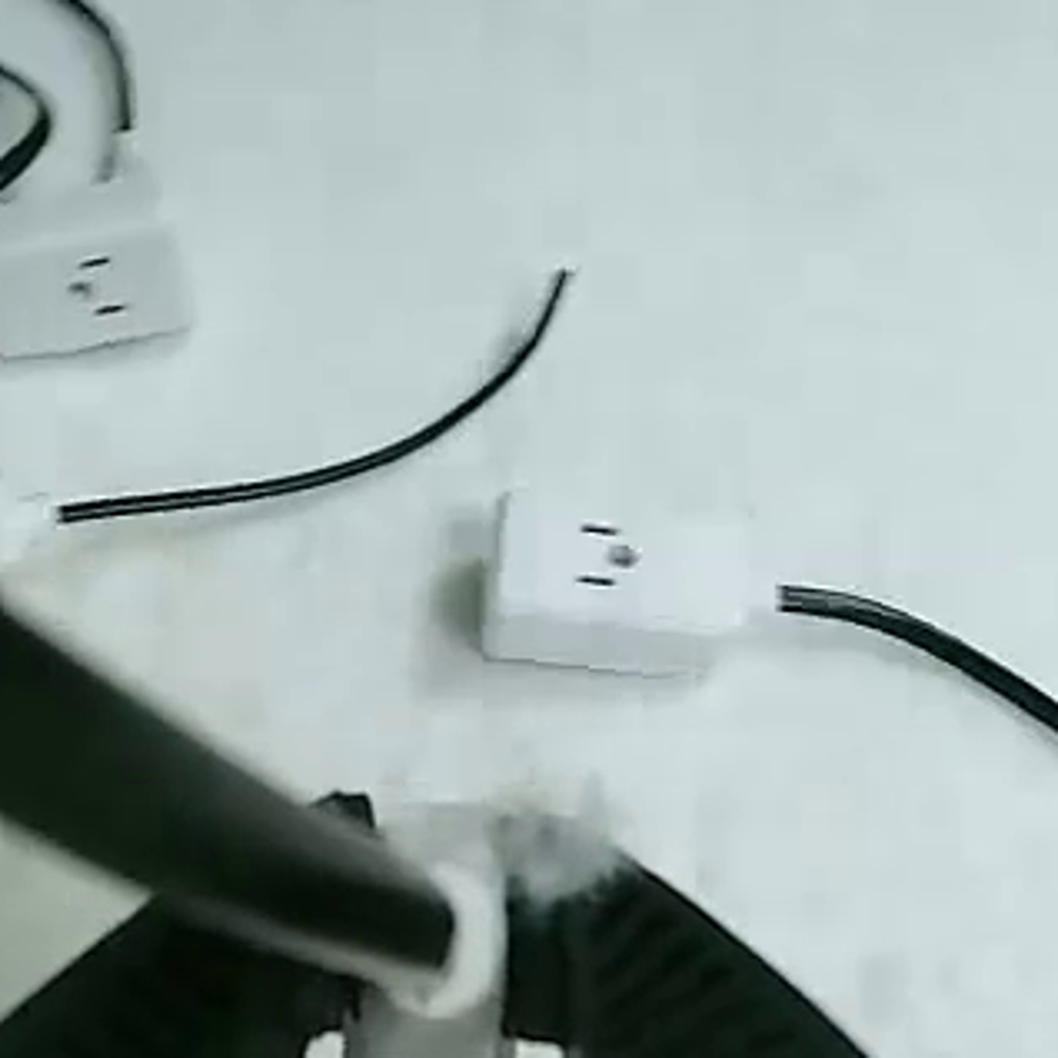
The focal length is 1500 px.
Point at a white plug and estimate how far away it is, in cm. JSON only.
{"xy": [597, 583], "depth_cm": 28.3}
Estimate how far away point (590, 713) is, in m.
0.290
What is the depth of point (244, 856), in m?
0.085
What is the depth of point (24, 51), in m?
0.390
